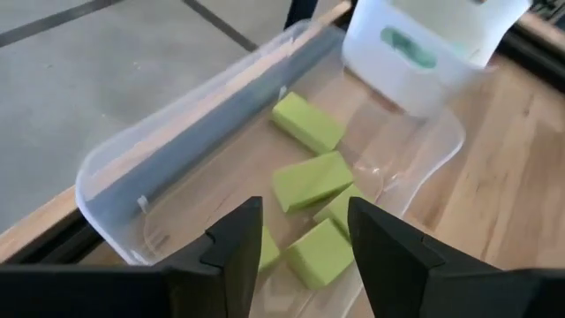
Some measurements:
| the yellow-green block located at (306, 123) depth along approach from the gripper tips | 0.14 m |
